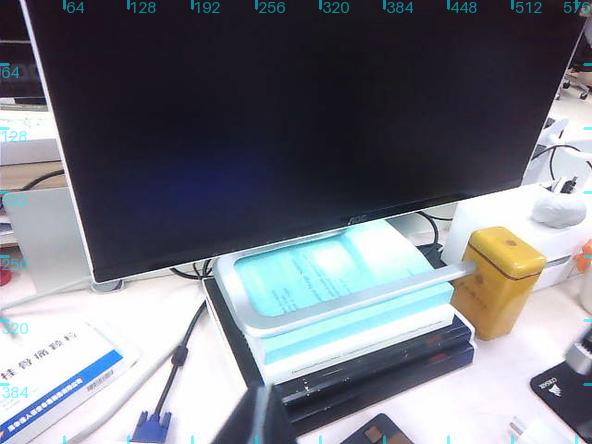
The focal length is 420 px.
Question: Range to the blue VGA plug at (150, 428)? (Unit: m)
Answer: 0.429 m

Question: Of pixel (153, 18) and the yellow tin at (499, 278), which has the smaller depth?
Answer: pixel (153, 18)

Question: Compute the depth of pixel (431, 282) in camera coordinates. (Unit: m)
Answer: 0.518 m

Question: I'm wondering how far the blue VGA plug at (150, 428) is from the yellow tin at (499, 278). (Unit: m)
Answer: 0.439 m

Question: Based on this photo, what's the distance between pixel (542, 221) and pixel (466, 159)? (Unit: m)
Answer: 0.214 m

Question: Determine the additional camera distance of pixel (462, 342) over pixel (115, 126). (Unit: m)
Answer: 0.233 m

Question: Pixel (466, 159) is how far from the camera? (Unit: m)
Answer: 0.491 m

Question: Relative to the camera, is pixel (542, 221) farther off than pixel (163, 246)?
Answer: yes

